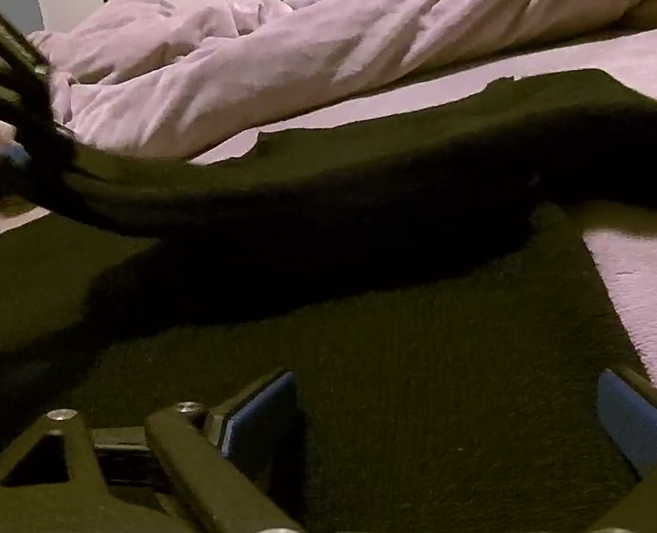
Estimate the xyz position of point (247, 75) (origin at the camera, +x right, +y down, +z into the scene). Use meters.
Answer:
(-0.103, -0.224, 0.645)

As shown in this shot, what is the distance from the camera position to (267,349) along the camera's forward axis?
0.185 metres

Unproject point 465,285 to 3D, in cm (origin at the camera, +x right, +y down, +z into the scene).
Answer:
(4.4, 0.6, 18.0)

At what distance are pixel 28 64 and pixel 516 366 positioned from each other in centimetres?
22.1

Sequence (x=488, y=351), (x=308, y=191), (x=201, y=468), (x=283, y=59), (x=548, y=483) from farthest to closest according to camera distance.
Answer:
1. (x=283, y=59)
2. (x=308, y=191)
3. (x=488, y=351)
4. (x=548, y=483)
5. (x=201, y=468)

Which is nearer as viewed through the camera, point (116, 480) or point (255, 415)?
point (116, 480)

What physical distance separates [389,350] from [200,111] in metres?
0.565

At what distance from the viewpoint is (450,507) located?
11.0 cm

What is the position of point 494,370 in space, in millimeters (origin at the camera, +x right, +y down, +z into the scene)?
(43, 28, 142)

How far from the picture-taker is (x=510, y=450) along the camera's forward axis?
11.8 cm

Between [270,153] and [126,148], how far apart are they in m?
0.301

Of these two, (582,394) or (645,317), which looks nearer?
(582,394)

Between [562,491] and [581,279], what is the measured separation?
0.073 meters

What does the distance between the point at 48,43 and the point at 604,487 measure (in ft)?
4.494

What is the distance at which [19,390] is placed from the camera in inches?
8.30

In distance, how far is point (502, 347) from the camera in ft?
0.488

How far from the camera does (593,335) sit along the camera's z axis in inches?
5.36

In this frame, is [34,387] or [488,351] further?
[34,387]

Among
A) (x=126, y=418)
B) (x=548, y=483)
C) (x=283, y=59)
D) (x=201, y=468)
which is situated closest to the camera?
(x=201, y=468)

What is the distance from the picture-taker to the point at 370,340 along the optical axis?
0.172 metres

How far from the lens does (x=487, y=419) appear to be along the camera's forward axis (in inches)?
5.06

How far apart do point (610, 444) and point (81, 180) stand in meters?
0.227

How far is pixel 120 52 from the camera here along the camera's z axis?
2.948ft
